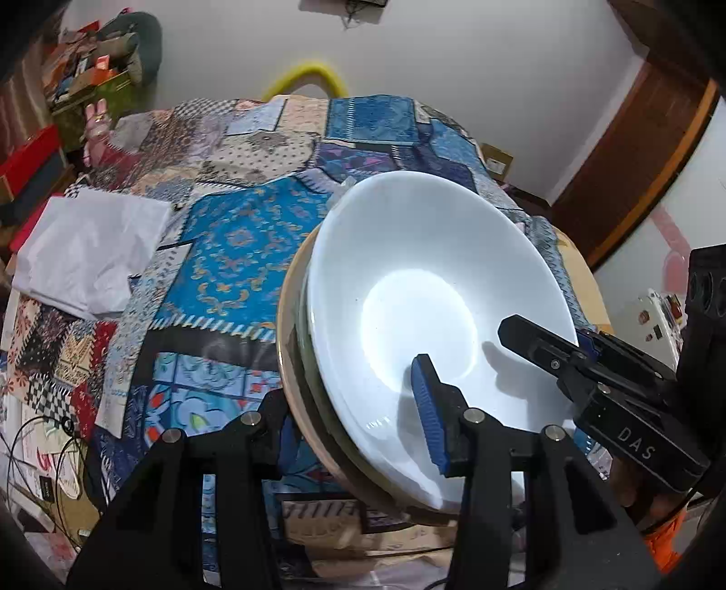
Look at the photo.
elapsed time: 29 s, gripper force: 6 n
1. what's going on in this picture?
a black gripper is at a stack of dishes with a white one in front, above a bed covered in a patchwork spread.
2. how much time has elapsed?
29 seconds have elapsed.
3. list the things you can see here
a stack of dishes, a black gripper, a bed with a patchwork cover, a pink bunny figure, a yellow curved thing, a brown door and some cables.
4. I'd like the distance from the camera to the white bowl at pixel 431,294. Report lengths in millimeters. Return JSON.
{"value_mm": 149}
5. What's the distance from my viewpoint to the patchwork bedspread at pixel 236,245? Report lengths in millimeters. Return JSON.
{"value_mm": 302}
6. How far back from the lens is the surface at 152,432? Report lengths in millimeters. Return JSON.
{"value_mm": 168}
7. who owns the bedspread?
can't tell from the photo
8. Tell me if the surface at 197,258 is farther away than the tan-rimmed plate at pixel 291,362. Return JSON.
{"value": true}
